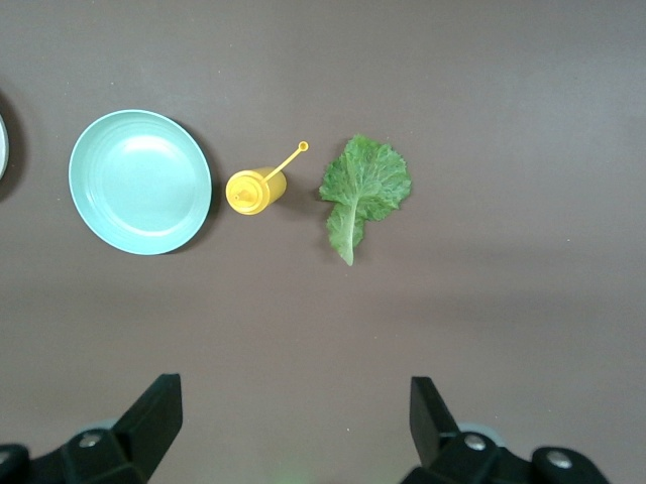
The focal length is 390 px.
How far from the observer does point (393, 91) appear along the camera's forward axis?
0.521 meters

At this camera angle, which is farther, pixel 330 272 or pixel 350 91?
pixel 330 272

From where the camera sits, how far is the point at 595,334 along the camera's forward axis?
59.0 cm

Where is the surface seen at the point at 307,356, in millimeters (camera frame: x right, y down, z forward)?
(-29, 177, 612)

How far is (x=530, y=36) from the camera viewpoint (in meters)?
0.501

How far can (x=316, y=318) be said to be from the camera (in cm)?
59.7

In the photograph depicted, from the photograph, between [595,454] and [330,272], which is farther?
[595,454]

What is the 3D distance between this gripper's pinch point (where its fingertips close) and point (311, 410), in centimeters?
51.6

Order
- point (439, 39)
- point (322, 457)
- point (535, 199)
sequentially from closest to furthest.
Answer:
point (439, 39)
point (535, 199)
point (322, 457)

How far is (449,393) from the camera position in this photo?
61.9cm

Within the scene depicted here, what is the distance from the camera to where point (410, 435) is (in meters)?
0.638

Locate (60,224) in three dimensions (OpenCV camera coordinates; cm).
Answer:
(-39.5, -2.9, 57.6)

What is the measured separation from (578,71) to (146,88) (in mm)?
577

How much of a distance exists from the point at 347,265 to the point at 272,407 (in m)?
0.270

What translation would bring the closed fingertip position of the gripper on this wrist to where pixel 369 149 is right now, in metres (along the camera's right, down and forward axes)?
(0.071, -0.187, 0.363)

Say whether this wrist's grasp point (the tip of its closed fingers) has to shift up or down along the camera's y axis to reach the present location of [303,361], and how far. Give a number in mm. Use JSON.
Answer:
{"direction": "down", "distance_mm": 126}

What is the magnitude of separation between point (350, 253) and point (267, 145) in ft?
0.618

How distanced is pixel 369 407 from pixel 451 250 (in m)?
0.286

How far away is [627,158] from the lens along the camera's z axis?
53.1 cm

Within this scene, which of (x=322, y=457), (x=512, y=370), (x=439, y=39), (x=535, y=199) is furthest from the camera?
(x=322, y=457)

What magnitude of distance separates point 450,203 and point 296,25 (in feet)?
1.038

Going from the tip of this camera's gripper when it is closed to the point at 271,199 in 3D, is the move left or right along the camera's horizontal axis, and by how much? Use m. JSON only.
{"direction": "left", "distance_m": 0.051}

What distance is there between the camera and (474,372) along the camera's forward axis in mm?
609

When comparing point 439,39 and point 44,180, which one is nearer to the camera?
point 439,39

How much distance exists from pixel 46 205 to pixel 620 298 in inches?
33.88

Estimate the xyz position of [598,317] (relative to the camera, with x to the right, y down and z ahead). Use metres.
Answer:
(0.411, 0.111, 0.583)

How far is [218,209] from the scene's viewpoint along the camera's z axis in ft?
1.850
